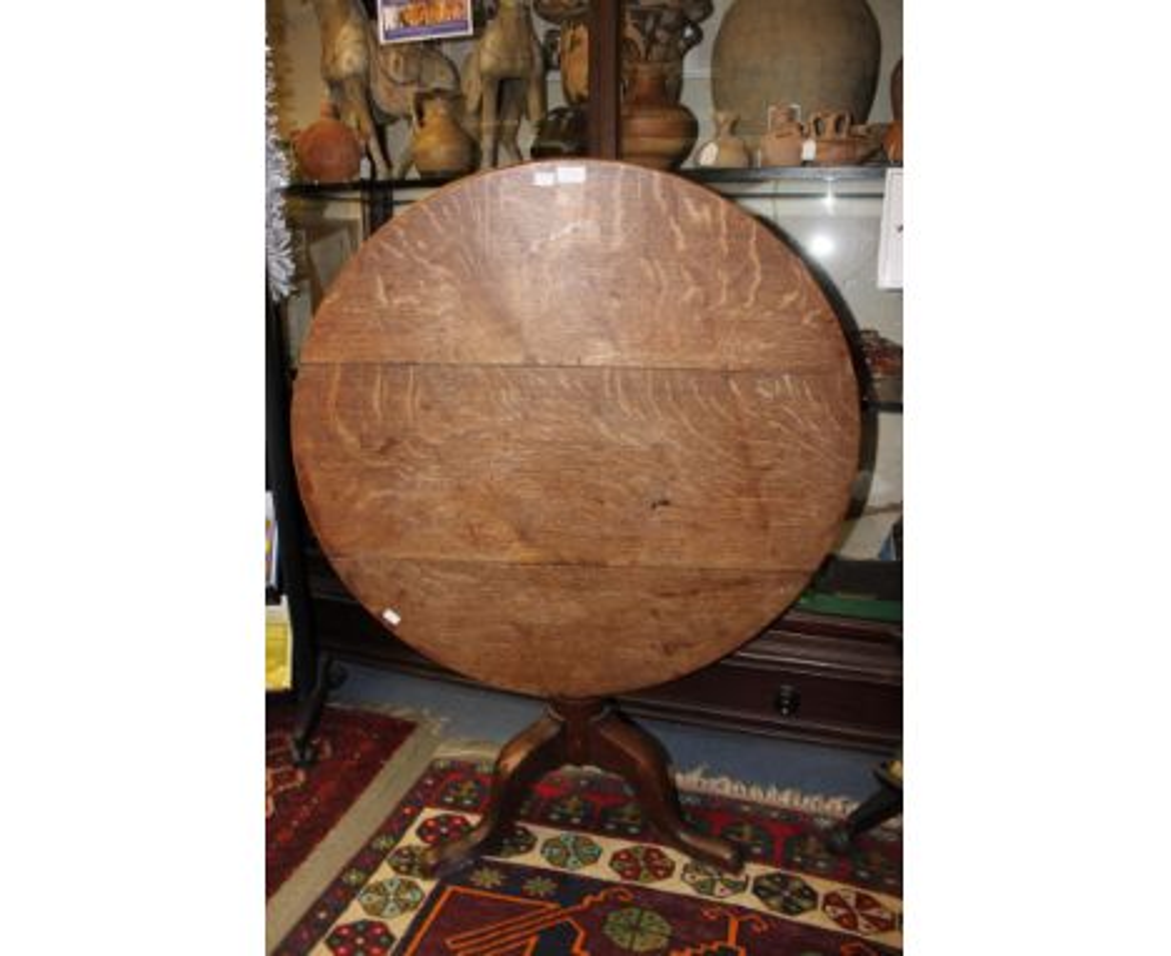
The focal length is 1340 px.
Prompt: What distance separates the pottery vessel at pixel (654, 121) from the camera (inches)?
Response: Approximately 96.9 inches.

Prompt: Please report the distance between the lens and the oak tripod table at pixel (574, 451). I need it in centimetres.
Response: The camera is 199.5 centimetres from the oak tripod table at pixel (574, 451).

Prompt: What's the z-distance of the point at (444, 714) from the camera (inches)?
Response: Around 108.6 inches.

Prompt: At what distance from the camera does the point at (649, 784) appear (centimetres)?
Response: Maybe 224.9 centimetres.

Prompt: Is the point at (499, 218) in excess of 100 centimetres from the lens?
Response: Yes

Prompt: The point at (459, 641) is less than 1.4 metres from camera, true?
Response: No

